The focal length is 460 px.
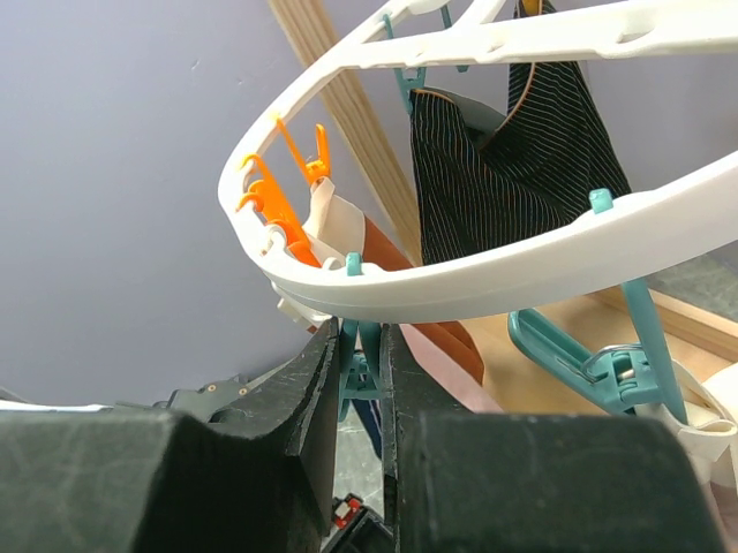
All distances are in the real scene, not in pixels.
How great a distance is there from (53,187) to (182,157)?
0.166 m

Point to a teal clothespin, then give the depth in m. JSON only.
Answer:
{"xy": [360, 375], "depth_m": 0.144}

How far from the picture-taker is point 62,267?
62.7 centimetres

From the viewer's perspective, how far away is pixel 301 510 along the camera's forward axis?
71 millimetres

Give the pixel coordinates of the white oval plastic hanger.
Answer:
(519, 271)

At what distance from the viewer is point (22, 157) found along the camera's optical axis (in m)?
0.544

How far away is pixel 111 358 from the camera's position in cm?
73.0

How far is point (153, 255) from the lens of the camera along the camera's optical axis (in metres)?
0.645

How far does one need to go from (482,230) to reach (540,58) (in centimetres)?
13.9

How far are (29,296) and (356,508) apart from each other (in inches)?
23.66

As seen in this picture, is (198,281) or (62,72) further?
(198,281)

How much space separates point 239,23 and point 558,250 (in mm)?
536

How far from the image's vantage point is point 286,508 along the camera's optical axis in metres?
0.064

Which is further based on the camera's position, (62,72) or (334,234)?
(62,72)

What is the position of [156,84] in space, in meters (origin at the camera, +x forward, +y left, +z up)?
(0.532, 0.263, 0.226)

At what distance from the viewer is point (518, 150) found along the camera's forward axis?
271 mm

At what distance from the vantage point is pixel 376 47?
240 millimetres

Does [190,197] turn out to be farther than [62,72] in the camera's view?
Yes

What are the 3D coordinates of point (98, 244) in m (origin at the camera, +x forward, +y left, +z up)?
(0.620, 0.386, 0.041)
